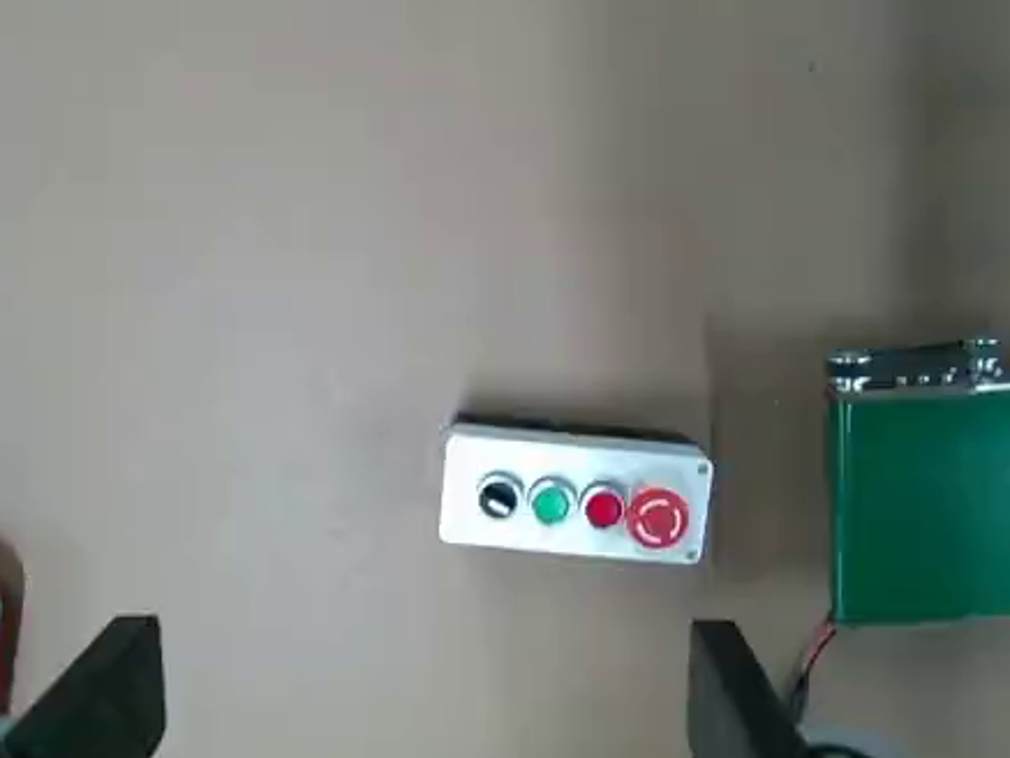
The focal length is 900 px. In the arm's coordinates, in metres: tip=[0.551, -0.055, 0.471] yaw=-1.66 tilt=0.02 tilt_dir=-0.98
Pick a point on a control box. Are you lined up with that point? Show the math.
Control box: at (585, 493)
Where the gripper would land: (468, 338)
Offset right in the image ≈ 0.073 m
Offset up in the image ≈ -0.091 m
Image right, in the arm's axes = (cos(yaw), sin(yaw)) = (cos(-1.66), sin(-1.66)) = (-0.089, -0.996)
Image up, in the arm's axes = (-sin(yaw), cos(yaw)) = (0.996, -0.089)
Move = offset right × image right + offset up × image up = 0.073 × (-0.089, -0.996) + (-0.091) × (0.996, -0.089) = (-0.097, -0.065) m
New position = tip + move = (0.551, -0.055) + (-0.097, -0.065) = (0.454, -0.120) m
Length of the move = √((-0.097)² + (-0.065)²) = 0.117 m
Lined up (within 0.02 m)? 0.117 ≥ 0.02, so no
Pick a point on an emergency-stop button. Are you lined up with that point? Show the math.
Emergency-stop button: at (657, 514)
Where the gripper would land: (468, 338)
Offset right in the image ≈ 0.116 m
Offset up in the image ≈ -0.101 m
Image right, in the arm's axes = (cos(yaw), sin(yaw)) = (cos(-1.66), sin(-1.66)) = (-0.089, -0.996)
Image up, in the arm's axes = (-sin(yaw), cos(yaw)) = (0.996, -0.089)
Move = offset right × image right + offset up × image up = 0.116 × (-0.089, -0.996) + (-0.101) × (0.996, -0.089) = (-0.111, -0.107) m
New position = tip + move = (0.551, -0.055) + (-0.111, -0.107) = (0.440, -0.162) m
Length of the move = √((-0.111)² + (-0.107)²) = 0.154 m
Lined up (within 0.02 m)? 0.154 ≥ 0.02, so no
